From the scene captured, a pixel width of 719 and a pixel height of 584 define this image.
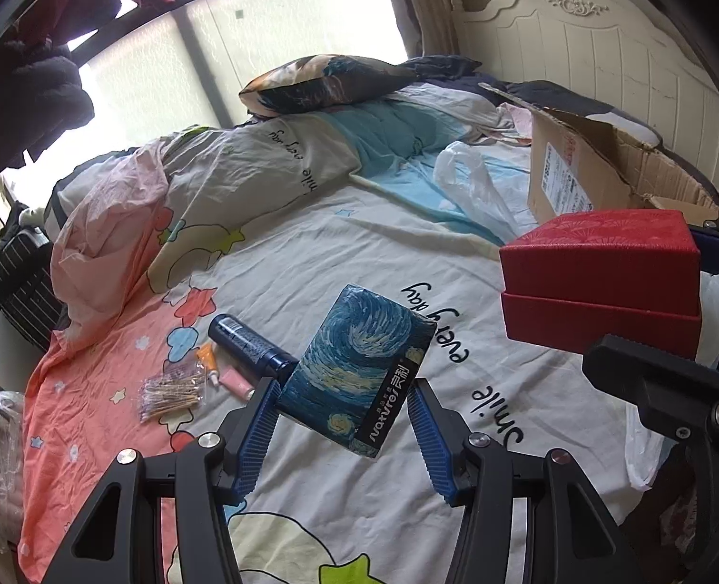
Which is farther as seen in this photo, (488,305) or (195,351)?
(195,351)

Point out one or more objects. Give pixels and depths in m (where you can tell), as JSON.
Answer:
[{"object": "small orange tube", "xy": [207, 367], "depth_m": 0.298}, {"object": "dark blue spray can", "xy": [247, 341], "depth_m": 0.288}, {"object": "cardboard box", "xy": [591, 170]}, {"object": "crumpled duvet", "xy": [163, 198], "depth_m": 0.461}, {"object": "white plastic bag", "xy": [472, 189], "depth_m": 0.337}, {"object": "striped suitcase", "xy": [18, 279]}]

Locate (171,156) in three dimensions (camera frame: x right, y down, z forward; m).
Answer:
(-0.394, -0.299, 0.482)

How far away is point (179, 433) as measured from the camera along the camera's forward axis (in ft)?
0.829

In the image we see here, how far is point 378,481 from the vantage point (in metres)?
0.198

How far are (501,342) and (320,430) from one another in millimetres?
220

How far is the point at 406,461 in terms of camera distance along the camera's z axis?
20.5cm

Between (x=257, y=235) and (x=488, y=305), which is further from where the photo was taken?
(x=257, y=235)

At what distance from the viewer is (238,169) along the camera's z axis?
1.528 feet

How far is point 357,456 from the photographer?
0.697ft

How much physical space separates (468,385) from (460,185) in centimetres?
24.7

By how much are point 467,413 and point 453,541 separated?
0.109m

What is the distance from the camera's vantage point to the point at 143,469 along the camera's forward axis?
0.180 ft

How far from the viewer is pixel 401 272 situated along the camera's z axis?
1.147 ft

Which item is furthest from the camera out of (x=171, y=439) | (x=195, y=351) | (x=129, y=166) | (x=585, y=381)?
(x=129, y=166)

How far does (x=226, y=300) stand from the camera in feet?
1.256

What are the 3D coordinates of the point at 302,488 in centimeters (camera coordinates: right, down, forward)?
(-4.6, 16.4, 20.2)

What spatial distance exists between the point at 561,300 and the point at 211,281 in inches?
17.89
